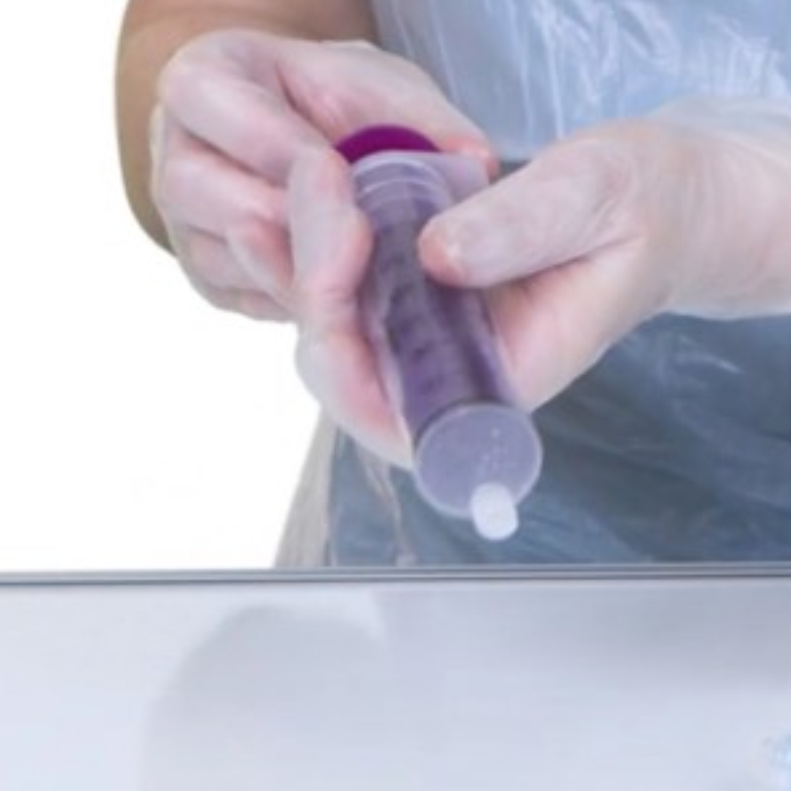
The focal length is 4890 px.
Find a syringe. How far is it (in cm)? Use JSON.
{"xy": [439, 335], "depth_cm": 120.0}
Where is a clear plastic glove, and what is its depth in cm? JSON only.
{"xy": [664, 228], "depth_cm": 129.8}
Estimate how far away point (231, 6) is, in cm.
163.3
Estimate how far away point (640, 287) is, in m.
1.29
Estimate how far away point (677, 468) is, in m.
1.57
